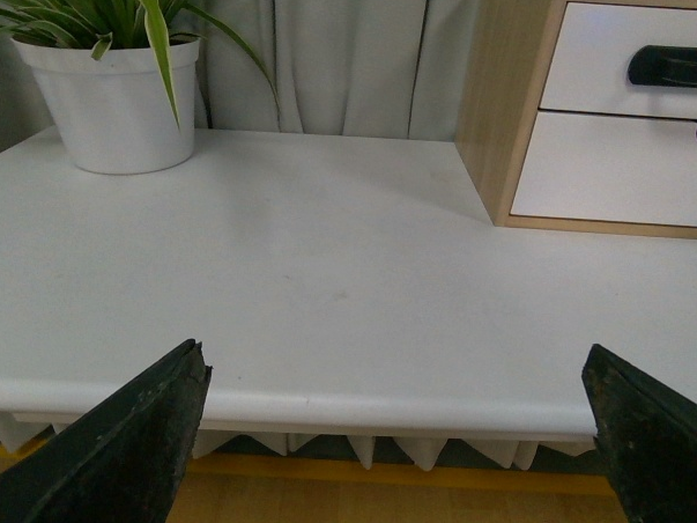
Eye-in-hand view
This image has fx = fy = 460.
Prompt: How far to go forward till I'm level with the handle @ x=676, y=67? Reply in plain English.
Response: Depth-wise, along the approach, the handle @ x=676, y=67 lies in front of the fingers by 300 mm.

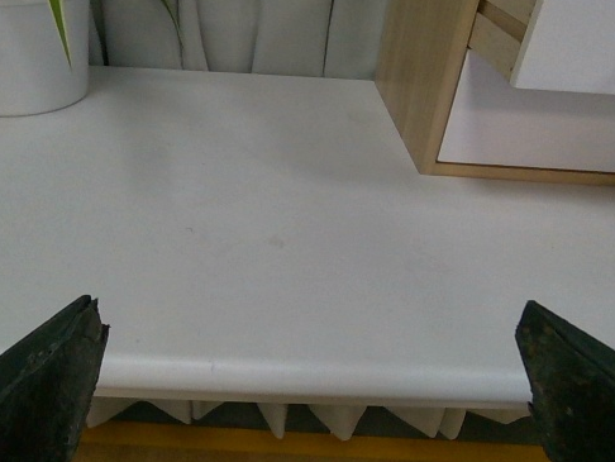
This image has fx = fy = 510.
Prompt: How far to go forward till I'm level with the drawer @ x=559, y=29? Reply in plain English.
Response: Depth-wise, along the approach, the drawer @ x=559, y=29 lies in front of the fingers by 233 mm.

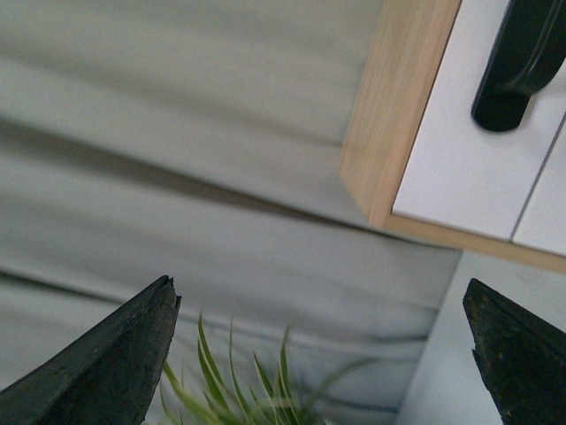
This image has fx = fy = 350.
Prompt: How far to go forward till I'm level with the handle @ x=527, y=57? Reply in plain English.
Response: Depth-wise, along the approach, the handle @ x=527, y=57 lies in front of the fingers by 114 mm.

